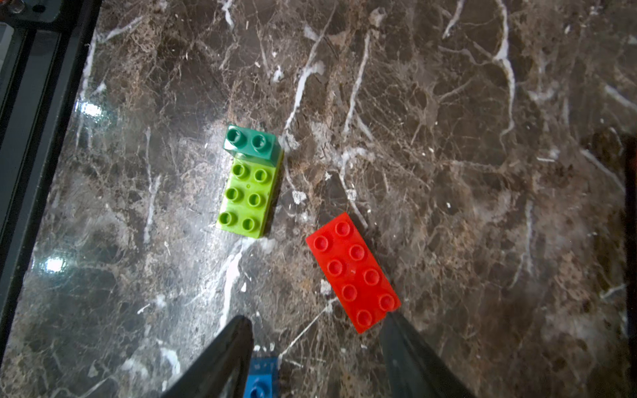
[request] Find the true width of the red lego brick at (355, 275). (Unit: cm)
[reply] Something like 3.1 centimetres.
